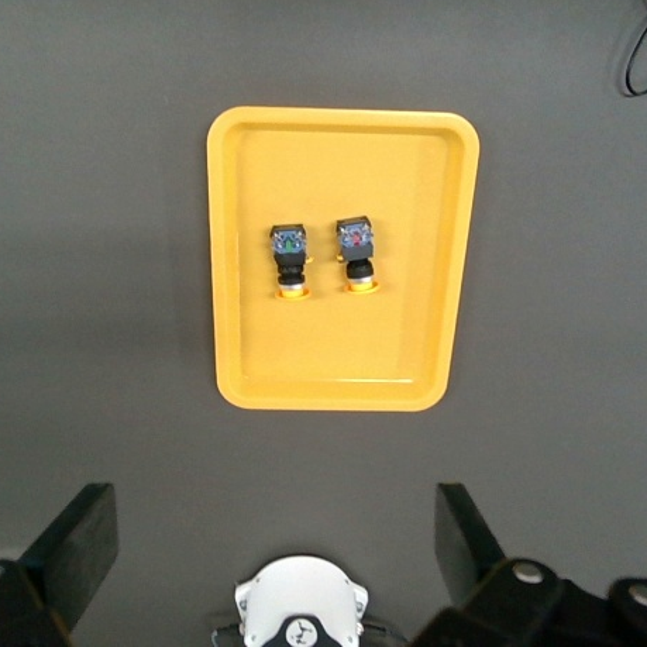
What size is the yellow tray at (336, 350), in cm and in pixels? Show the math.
Actual span ≈ 33.2 cm
Edge pixels: (336, 408), (344, 110)
Span in the image = √((344 - 336)² + (408 - 110)²) = 298 px
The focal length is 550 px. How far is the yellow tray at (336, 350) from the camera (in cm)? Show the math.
Depth = focal length · actual span / span in the image = 550 · 33.2 / 298 = 61.3 cm
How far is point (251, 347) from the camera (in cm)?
64.1
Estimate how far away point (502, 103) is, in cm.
54.1
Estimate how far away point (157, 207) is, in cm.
58.1
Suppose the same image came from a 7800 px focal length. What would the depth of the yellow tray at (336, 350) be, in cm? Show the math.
Depth = focal length · actual span / span in the image = 7800 · 33.2 / 298 = 869.0 cm
